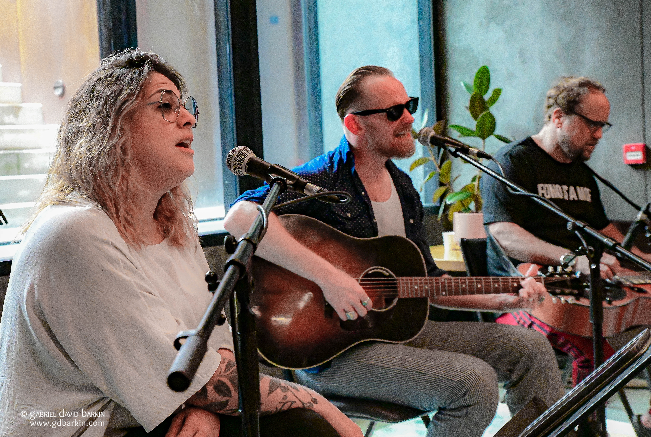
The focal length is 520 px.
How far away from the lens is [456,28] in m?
4.07

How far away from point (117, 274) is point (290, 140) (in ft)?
7.55

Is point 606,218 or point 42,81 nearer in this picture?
point 42,81

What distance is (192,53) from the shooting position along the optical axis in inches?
107

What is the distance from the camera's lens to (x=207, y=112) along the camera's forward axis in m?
2.78

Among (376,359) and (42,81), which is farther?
(42,81)

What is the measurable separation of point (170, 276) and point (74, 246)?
0.30m

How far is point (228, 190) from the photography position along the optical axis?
2.86 m

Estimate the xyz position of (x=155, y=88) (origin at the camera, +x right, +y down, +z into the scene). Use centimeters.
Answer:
(-44, -34, 136)

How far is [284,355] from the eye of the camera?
171cm

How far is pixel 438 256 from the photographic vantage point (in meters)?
3.27

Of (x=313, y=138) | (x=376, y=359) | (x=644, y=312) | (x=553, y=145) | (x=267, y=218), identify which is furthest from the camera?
(x=313, y=138)

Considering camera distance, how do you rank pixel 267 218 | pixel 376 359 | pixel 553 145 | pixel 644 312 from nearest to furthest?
pixel 267 218 → pixel 376 359 → pixel 644 312 → pixel 553 145

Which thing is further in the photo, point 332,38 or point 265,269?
point 332,38

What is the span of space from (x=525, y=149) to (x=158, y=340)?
2259 mm

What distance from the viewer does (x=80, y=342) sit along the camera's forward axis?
1.03 metres

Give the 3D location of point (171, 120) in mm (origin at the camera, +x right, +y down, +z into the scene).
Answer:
(-397, -254, 1352)

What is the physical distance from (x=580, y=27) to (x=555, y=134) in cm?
110

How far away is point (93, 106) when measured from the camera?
4.33ft

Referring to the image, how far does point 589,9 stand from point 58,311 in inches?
139

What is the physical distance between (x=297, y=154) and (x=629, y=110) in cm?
204

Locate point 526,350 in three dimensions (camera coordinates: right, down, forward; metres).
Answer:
(0.70, 0.46, 1.81)

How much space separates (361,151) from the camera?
212cm
